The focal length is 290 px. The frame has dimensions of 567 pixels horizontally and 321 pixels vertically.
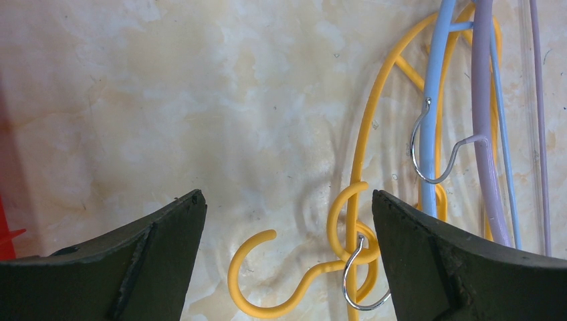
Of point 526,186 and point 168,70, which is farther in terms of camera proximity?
point 526,186

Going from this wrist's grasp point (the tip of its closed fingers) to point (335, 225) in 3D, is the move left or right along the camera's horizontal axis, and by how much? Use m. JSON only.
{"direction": "right", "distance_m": 0.035}

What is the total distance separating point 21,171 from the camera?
0.167 metres

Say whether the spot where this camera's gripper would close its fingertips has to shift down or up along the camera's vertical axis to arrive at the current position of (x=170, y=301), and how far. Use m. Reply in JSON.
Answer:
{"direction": "down", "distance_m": 0.033}

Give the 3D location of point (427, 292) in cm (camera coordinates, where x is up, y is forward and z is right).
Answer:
(-4.1, 9.0, 4.4)

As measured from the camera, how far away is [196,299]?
0.654 ft

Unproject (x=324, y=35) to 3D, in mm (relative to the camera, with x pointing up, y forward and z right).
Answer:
(94, 217, 27)

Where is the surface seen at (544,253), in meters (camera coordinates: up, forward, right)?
(-0.096, 0.296, 0.266)

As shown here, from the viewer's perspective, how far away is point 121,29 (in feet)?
0.585

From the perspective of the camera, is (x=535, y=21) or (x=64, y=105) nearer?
(x=64, y=105)

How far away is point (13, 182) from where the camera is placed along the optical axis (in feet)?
0.545

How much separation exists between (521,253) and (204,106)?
0.179 m

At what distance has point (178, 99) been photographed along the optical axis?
190 mm

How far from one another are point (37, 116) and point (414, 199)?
0.901 ft

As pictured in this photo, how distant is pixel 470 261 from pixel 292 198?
153 mm

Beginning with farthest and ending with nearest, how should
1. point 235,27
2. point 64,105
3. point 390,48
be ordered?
1. point 390,48
2. point 235,27
3. point 64,105

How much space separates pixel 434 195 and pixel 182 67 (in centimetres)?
20.2

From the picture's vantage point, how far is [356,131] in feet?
0.749

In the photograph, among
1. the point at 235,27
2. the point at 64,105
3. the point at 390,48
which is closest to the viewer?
the point at 64,105

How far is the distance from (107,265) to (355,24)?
22.3 cm

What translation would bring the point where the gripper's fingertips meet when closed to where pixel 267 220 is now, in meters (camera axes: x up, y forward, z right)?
(-0.024, 0.062, -0.015)

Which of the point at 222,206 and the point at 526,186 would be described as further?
the point at 526,186

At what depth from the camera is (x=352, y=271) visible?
0.214 meters

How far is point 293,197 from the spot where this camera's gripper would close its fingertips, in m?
0.067

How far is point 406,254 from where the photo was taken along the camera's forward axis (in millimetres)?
105

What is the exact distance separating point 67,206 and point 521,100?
386mm

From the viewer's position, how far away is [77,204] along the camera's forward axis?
0.577ft
